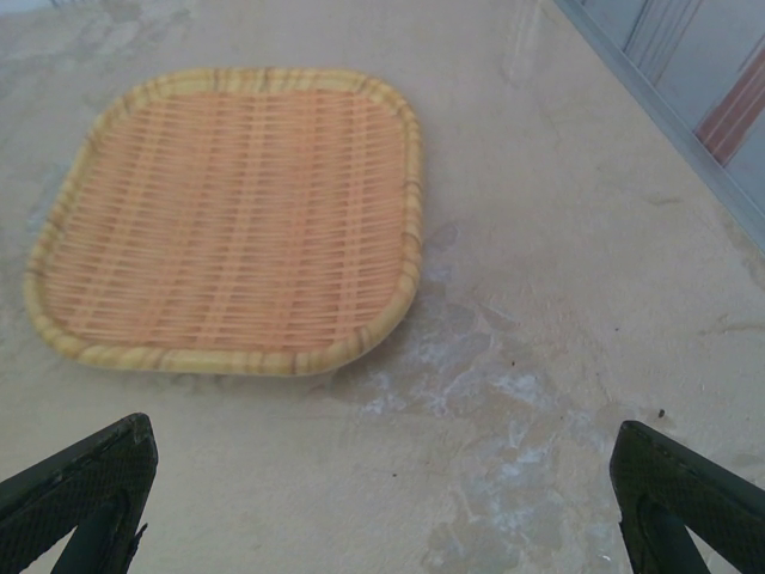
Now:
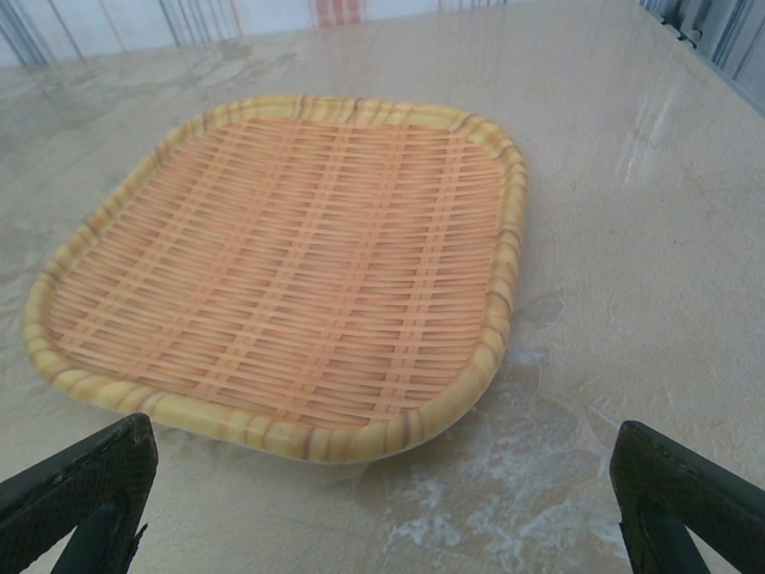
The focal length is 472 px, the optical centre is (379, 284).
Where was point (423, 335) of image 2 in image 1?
[360, 272]
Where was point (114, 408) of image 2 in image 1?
[137, 368]
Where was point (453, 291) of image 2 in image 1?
[376, 235]
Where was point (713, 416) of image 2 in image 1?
[559, 295]
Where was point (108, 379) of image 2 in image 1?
[124, 348]
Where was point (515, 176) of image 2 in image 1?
[411, 133]
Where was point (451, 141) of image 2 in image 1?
[355, 102]
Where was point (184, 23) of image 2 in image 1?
out of view
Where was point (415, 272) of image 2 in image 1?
[344, 222]
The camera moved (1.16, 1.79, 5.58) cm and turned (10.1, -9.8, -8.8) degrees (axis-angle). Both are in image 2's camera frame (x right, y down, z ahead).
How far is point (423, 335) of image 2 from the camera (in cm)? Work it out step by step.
Same point in image 1: (360, 272)
Lens distortion: small
Without the rotation = (360, 272) rotated by (-10.1, 9.8, 8.8) degrees = (437, 359)
Shift in y = 359 − 335 = 24 px
Pixels from centre = 359 − 284 = 75 px
Depth = (focal length × move down − pixels from centre × move ahead) / shift = (472 × 1.79 − 75 × 5.58) / 24 = (844.88 − 418.5) / 24 = 426.38 / 24 = 17.8 cm
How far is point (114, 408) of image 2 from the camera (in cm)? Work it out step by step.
Same point in image 1: (137, 368)
Lens distortion: small
Without the rotation = (137, 368) rotated by (-10.1, 9.8, 8.8) degrees = (209, 416)
Shift in x = 209 − 114 = 95 px
Pixels from centre = 209 − 379 = -170 px
Depth = (focal length × move right − pixels from centre × move ahead) / shift = (472 × 1.16 − (-170) × 5.58) / 95 = (547.52 − (-948.6)) / 95 = 1496.12 / 95 = 15.7 cm
